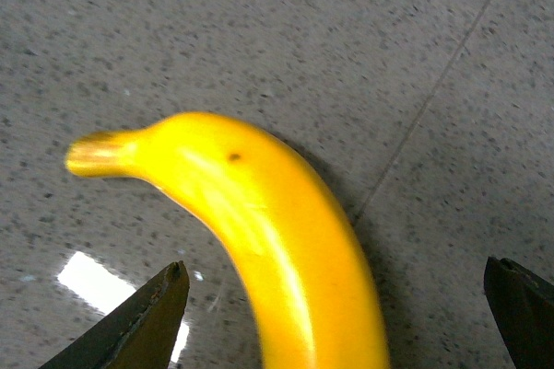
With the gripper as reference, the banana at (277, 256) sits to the left.
